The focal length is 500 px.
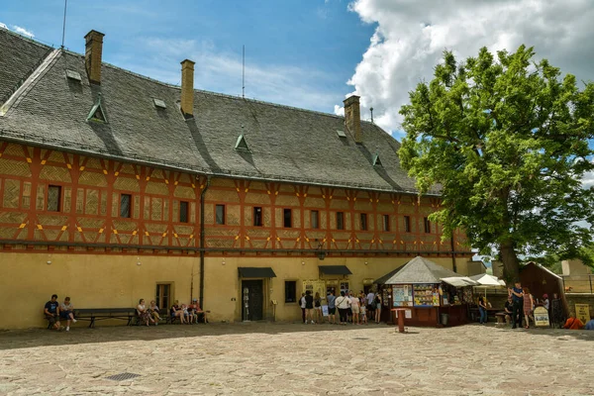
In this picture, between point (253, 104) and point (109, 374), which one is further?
point (253, 104)

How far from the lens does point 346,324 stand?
20500 mm

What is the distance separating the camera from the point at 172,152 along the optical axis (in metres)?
20.4

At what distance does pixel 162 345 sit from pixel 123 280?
19.0 feet

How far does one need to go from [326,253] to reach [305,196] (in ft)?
9.45

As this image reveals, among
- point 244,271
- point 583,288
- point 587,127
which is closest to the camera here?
point 587,127

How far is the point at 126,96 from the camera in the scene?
72.2ft

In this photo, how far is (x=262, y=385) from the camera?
337 inches

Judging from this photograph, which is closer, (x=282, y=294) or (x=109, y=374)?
(x=109, y=374)

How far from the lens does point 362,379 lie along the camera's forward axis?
9102 millimetres

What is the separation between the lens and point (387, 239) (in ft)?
84.6

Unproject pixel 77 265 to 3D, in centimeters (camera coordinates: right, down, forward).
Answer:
(-749, 232, 1712)

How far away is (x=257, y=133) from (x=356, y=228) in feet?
22.5

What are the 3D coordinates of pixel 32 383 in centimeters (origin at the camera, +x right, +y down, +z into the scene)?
(-439, 307, 830)

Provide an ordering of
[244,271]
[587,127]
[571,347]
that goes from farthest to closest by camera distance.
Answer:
1. [244,271]
2. [587,127]
3. [571,347]

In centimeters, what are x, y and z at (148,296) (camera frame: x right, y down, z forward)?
(-559, 370, 1881)

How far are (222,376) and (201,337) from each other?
6286 mm

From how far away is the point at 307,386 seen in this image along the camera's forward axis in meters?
8.52

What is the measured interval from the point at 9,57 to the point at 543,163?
66.3ft

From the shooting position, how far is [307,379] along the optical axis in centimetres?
909

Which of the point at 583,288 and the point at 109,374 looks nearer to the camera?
the point at 109,374

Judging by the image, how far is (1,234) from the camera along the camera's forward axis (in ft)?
51.2

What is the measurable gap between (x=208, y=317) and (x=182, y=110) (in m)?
9.77
